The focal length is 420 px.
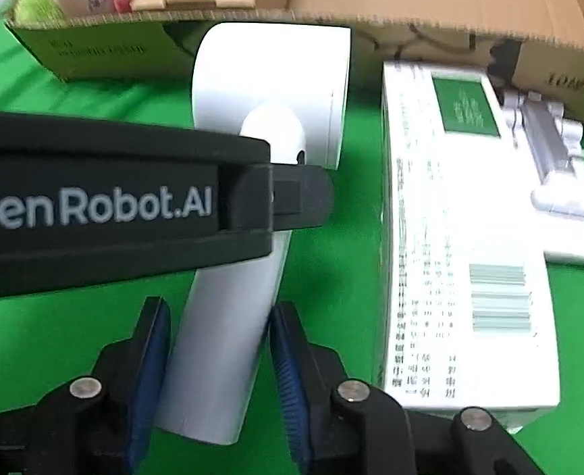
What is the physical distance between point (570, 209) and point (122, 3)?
283 mm

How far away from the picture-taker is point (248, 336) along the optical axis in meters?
0.110

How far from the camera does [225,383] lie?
10.6cm

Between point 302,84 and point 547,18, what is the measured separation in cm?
25.6

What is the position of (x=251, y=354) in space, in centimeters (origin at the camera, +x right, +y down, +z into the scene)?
(-1.0, 3.2, 11.1)

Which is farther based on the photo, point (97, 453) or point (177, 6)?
point (177, 6)

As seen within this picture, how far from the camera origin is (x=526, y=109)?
0.194 metres

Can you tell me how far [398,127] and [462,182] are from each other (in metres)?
0.037

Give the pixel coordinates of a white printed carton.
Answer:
[459,246]

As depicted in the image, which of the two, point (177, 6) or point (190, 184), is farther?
point (177, 6)

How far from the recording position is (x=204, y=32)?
0.196m

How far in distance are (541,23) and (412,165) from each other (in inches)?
8.48

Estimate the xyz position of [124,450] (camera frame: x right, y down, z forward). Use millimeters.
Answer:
(-29, 40, 65)

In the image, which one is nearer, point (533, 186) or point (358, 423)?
point (358, 423)

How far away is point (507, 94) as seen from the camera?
0.643 ft

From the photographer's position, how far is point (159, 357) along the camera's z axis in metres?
0.103

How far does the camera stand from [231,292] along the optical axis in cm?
11.0

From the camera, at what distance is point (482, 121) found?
16.5cm
